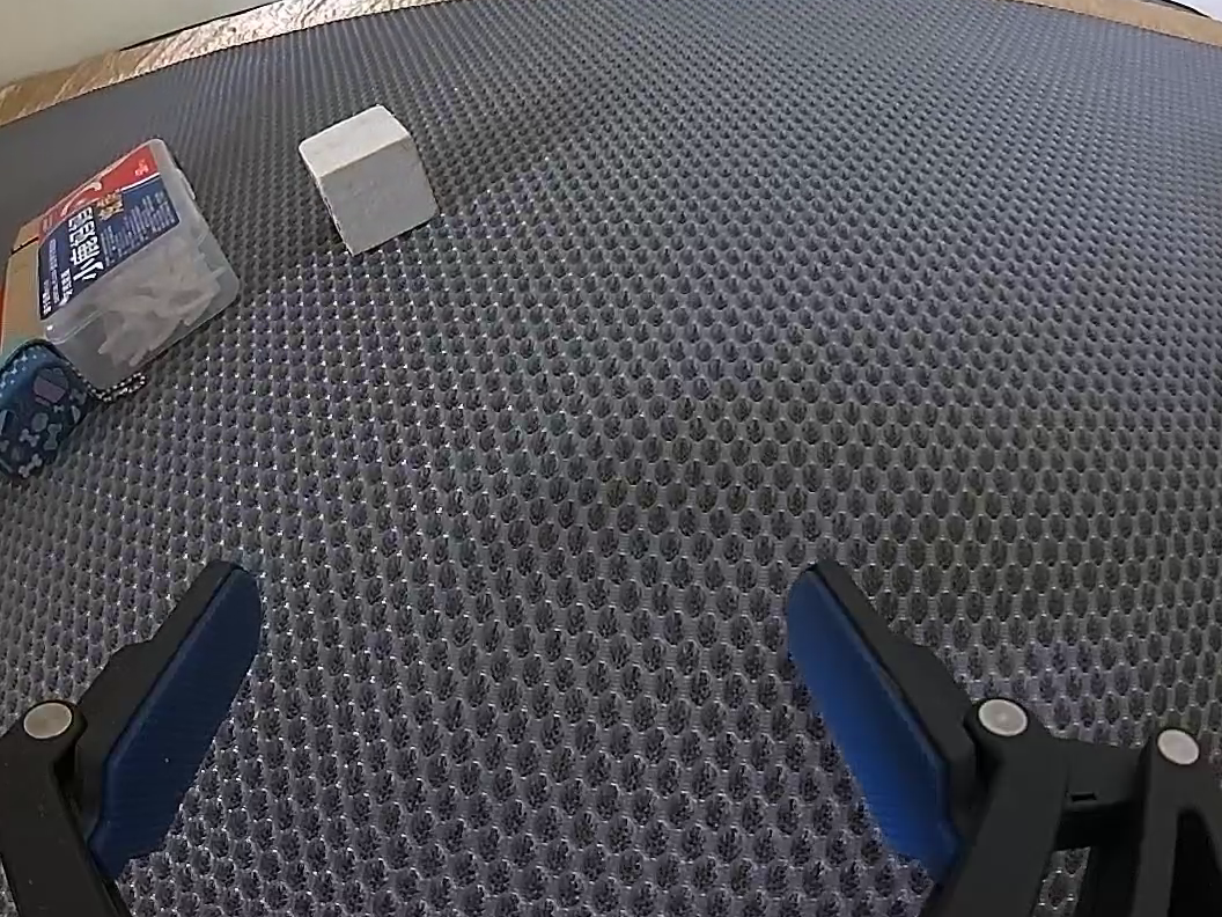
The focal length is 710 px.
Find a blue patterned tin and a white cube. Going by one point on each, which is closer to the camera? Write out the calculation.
Blue patterned tin: pixel (27, 406), depth ≈ 18.4 cm
White cube: pixel (369, 191), depth ≈ 21.8 cm
Depths: 18.4 < 21.8
Closer: blue patterned tin
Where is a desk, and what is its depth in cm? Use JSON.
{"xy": [642, 342], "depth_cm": 18.5}
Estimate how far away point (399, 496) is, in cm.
16.7
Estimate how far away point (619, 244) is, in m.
0.211
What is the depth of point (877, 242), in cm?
19.6
